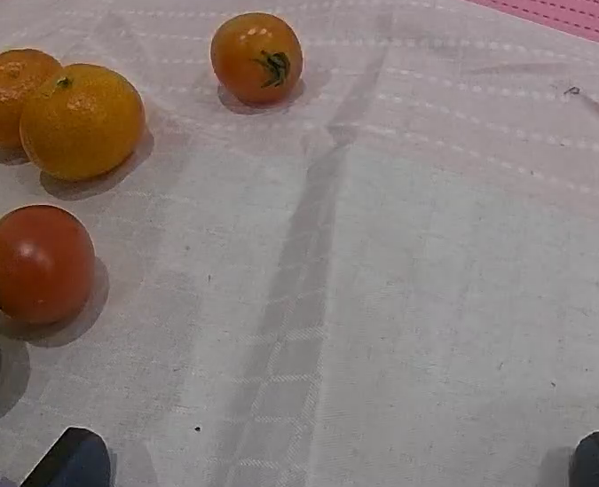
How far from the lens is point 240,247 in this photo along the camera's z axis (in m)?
0.145

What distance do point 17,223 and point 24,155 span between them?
0.237 feet

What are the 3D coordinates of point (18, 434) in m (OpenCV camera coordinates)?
(-0.069, 0.045, 0.114)

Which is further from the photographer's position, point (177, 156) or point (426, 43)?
point (426, 43)

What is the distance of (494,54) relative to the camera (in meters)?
0.189

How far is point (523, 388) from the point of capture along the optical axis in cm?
11.3

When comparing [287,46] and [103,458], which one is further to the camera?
[287,46]

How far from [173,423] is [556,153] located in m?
0.136

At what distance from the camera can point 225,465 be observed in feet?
0.353

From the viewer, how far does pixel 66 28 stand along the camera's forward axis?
24.3 cm

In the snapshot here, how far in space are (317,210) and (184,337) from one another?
5.0cm

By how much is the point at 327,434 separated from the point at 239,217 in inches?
2.67

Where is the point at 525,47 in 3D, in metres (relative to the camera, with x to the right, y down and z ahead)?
(0.089, -0.080, 0.196)

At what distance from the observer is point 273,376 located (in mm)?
120

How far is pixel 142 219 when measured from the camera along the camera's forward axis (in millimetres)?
155

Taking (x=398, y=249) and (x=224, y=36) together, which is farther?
(x=224, y=36)

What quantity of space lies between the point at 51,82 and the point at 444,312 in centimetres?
13.5

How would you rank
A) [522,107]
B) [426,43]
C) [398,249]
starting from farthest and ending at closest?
1. [426,43]
2. [522,107]
3. [398,249]

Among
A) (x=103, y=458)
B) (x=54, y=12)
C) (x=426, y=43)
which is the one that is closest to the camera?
(x=103, y=458)

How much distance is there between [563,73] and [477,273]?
0.325 feet

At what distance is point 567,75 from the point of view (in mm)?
177

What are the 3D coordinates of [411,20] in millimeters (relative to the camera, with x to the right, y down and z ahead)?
(44, -92, 208)

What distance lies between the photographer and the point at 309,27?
21.6 cm
